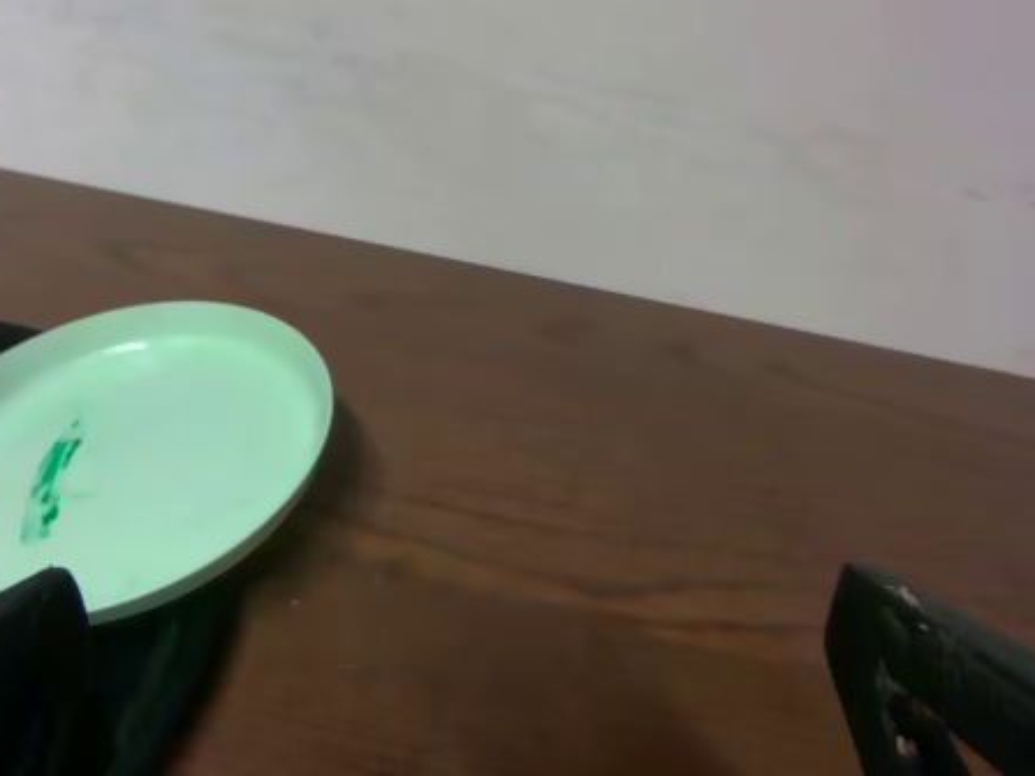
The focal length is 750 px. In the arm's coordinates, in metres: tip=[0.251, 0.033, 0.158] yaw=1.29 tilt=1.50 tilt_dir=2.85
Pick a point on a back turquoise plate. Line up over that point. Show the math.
Back turquoise plate: at (116, 464)
Spot straight below the gripper: below the picture
Error right in the picture ≈ -0.126 m
Error up in the picture ≈ 0.197 m
Picture right, in the arm's axes = (cos(yaw), sin(yaw)) = (cos(1.29), sin(1.29)) = (0.277, 0.961)
Picture up, in the arm's axes = (-sin(yaw), cos(yaw)) = (-0.961, 0.277)
Move = error right · picture right + error up · picture up = -0.126 · (0.277, 0.961) + 0.197 · (-0.961, 0.277) = (-0.224, -0.067) m
Target = tip + move = (0.251, 0.033) + (-0.224, -0.067) = (0.027, -0.034) m
Length of the move = √((-0.224)² + (-0.067)²) = 0.234 m
Lined up before moving (within 0.02 m)? 0.234 ≥ 0.02, so no
